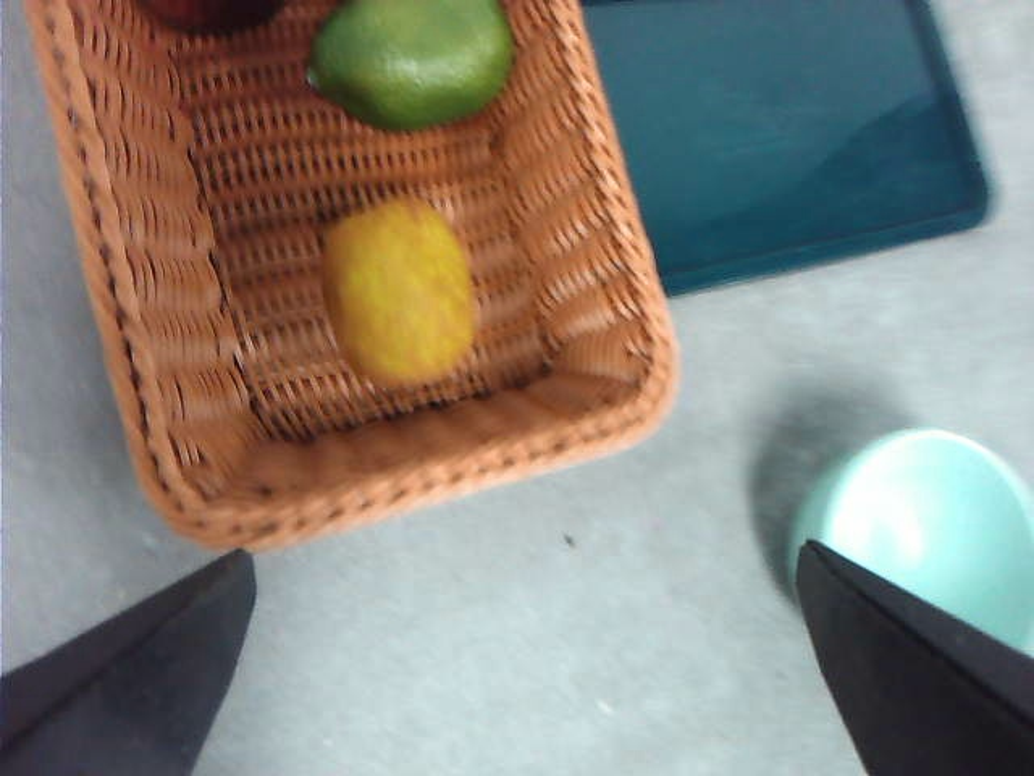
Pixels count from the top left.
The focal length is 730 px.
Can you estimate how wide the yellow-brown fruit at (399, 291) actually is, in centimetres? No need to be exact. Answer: ~5 cm
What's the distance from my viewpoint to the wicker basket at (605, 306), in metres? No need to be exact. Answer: ~0.30 m
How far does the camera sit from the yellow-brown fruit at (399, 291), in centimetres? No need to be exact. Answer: ~27 cm
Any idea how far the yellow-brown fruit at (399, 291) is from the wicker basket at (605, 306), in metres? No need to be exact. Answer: ~0.08 m
